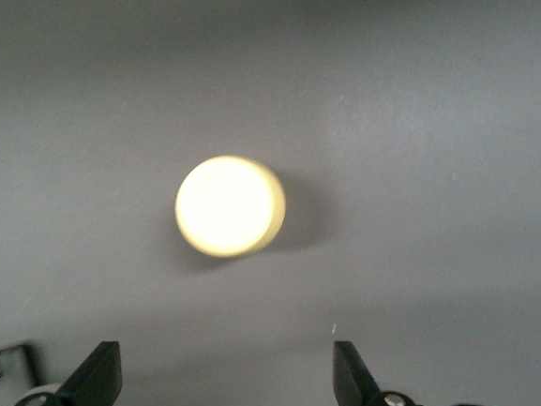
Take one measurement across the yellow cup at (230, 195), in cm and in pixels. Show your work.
True size ~ 6.2 cm
Edges: (230, 156), (230, 257)
Size in pixels = 257 - 156 = 101 px
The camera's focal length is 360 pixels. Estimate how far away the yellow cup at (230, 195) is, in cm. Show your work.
Distance from the camera = focal length * true size / size in pixels = 360 * 6.2 / 101 = 22.1 cm
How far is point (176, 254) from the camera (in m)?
0.299
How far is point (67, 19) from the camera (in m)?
0.295
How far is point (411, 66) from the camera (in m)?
0.286
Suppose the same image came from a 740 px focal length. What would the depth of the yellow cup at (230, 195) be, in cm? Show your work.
Distance from the camera = focal length * true size / size in pixels = 740 * 6.2 / 101 = 45.4 cm
